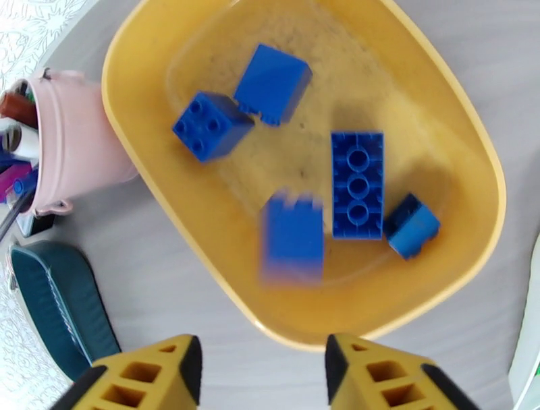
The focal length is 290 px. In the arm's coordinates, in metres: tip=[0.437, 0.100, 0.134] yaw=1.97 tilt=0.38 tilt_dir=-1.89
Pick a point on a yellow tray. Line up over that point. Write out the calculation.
Yellow tray: at (466, 135)
Where the gripper would land: (307, 271)
Gap right in the picture ≈ 0.082 m
Gap up in the picture ≈ 0.077 m
Picture right, in the arm's axes = (cos(yaw), sin(yaw)) = (cos(1.97), sin(1.97)) = (-0.389, 0.921)
Picture up, in the arm's axes = (-sin(yaw), cos(yaw)) = (-0.921, -0.389)
Move = gap right * picture right + gap up * picture up = 0.082 * (-0.389, 0.921) + 0.077 * (-0.921, -0.389) = (-0.103, 0.046) m
Target = tip + move = (0.437, 0.100) + (-0.103, 0.046) = (0.334, 0.146) m
Distance to move = sqrt((-0.103)^2 + 0.046^2) = 0.113 m
Already lined up (within 0.02 m)? 0.113 >= 0.02, so no
